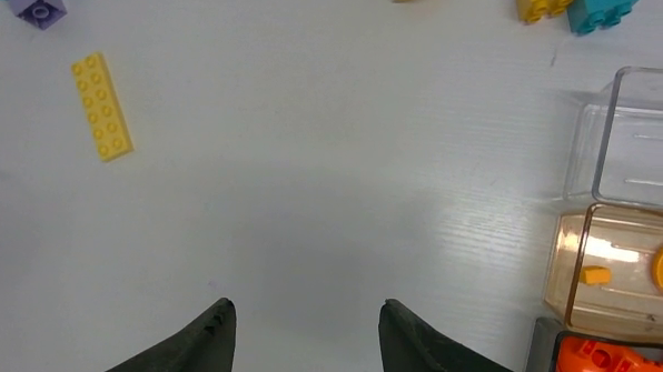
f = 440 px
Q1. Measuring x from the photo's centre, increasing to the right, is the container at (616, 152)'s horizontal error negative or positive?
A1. Positive

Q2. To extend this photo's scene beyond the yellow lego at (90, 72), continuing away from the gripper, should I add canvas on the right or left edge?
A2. Left

